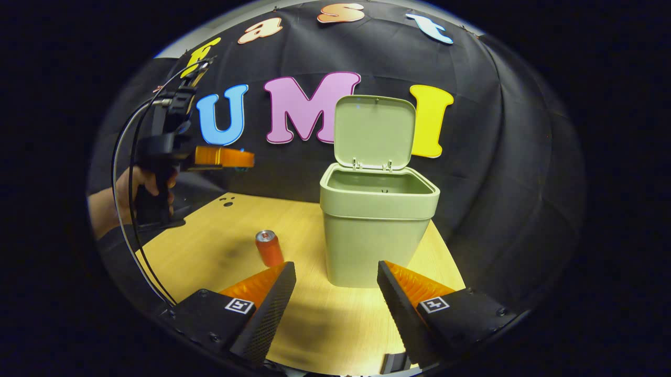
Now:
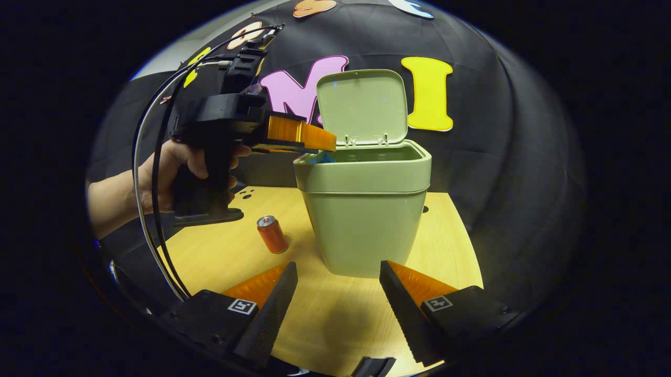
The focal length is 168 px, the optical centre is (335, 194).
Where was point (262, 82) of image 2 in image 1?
[266, 86]
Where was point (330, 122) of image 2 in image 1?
[342, 143]
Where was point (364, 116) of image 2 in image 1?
[374, 142]
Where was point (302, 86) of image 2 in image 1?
[308, 97]
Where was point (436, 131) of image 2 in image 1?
[426, 157]
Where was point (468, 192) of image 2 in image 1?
[446, 211]
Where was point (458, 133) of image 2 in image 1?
[444, 160]
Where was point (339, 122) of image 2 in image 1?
[350, 145]
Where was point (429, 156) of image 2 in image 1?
[437, 190]
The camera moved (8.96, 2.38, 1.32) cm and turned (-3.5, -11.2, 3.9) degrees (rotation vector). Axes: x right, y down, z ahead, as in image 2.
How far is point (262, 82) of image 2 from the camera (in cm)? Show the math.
Same point in image 1: (266, 86)
Lens distortion: too large to triangulate
Depth ~ 46.8 cm
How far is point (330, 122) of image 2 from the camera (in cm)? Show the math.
Same point in image 1: (342, 143)
Lens distortion: too large to triangulate
Depth ~ 36.0 cm
